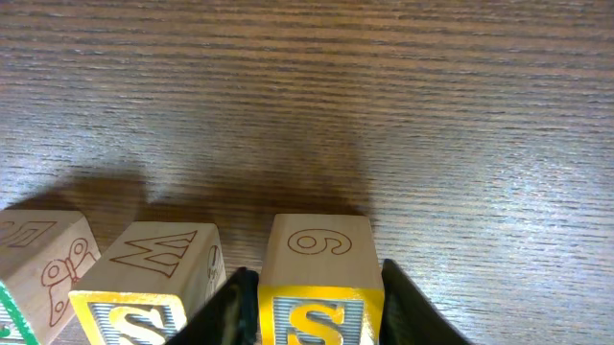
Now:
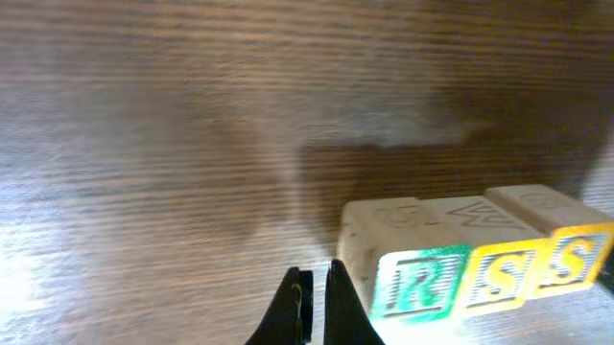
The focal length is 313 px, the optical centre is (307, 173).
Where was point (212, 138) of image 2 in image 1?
out of view
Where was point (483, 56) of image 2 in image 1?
[158, 58]
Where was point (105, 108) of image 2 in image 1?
out of view
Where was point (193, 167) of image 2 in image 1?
out of view
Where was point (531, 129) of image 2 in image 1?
[274, 155]
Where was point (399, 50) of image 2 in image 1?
[43, 51]
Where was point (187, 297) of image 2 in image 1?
out of view
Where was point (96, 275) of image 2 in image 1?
out of view
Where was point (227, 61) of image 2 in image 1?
out of view
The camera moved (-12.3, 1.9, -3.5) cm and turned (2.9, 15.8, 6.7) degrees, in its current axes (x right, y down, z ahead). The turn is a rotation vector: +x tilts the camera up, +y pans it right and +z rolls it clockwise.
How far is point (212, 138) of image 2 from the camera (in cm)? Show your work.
Match in image 1: out of view, so can't triangulate
Depth ≈ 9.3 cm
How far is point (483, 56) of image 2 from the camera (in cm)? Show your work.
Match in image 1: (158, 58)
Lens distortion: small
Without the rotation = (158, 58) rotated by (-2.9, -15.8, -6.7) degrees = (22, 81)
Shift in x = 22 - 483 = -461 px
Pixels from centre = 22 - 307 = -285 px
Depth = (focal length · move right - pixels from centre · move ahead) / shift = (313 · (-12.3) - (-285) · (-3.5)) / (-461) = (-3849.9 - 997.5) / (-461) = -4847.4 / (-461) = 10.5 cm
